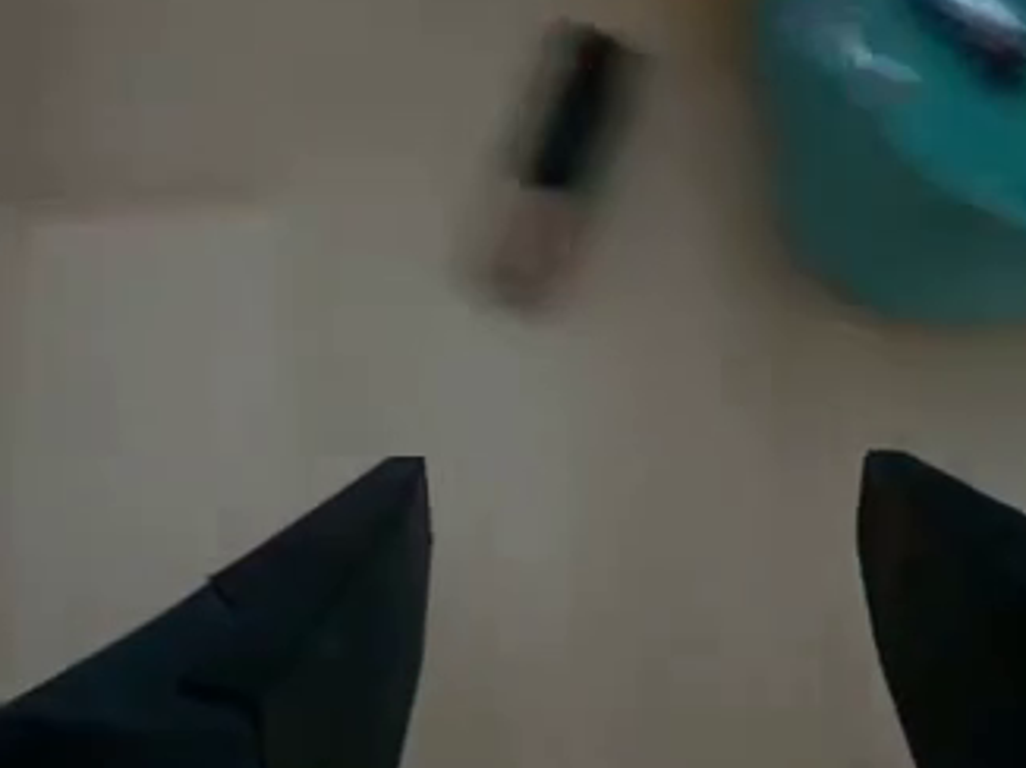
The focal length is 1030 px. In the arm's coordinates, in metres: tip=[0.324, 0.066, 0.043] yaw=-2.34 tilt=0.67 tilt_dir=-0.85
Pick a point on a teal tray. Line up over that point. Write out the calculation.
Teal tray: pixel (930, 209)
Spot straight below the gripper: (574, 550)
Error right in the picture: about 0.041 m
Error up in the picture: about 0.038 m
Picture right, in the arm's axes = (cos(yaw), sin(yaw)) = (cos(-2.34), sin(-2.34)) = (-0.696, -0.718)
Picture up, in the arm's axes = (-sin(yaw), cos(yaw)) = (0.718, -0.696)
Move = error right * picture right + error up * picture up = 0.041 * (-0.696, -0.718) + 0.038 * (0.718, -0.696) = (-0.001, -0.056) m
New position = tip + move = (0.324, 0.066) + (-0.001, -0.056) = (0.323, 0.010) m
Distance to move = sqrt((-0.001)^2 + (-0.056)^2) = 0.056 m
Lined up before the move (within 0.02 m)? 0.056 >= 0.02, so no
